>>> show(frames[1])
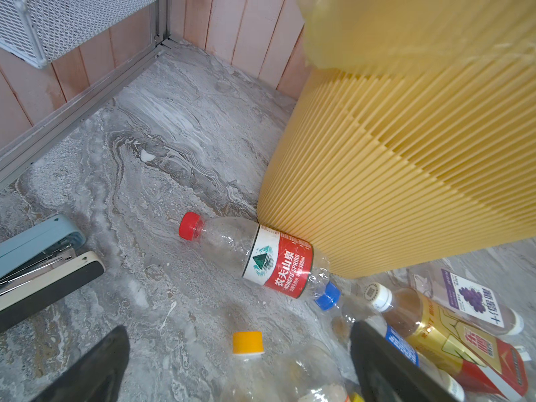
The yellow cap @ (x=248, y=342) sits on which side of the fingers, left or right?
right
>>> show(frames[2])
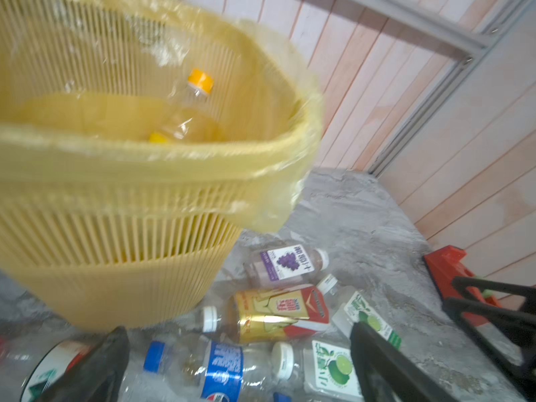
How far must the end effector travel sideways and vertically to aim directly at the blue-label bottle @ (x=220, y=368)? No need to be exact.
20 millimeters to the left / 181 millimeters down
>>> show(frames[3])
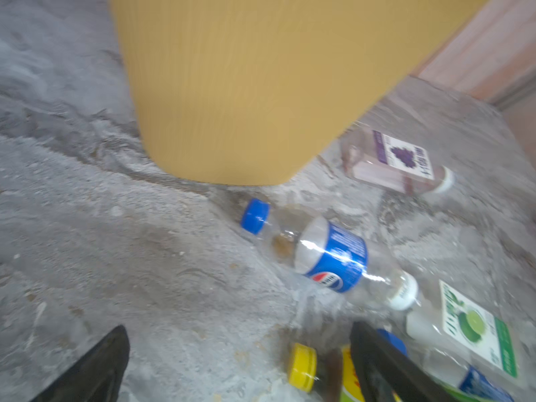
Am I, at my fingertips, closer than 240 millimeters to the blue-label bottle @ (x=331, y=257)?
yes
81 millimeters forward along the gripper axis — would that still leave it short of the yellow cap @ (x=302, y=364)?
no
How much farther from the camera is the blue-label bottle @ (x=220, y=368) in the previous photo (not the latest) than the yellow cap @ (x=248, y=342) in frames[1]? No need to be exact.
43 millimeters
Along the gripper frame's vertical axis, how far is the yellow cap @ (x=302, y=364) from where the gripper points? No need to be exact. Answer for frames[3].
100 millimeters down
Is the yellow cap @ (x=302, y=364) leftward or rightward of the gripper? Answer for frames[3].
right
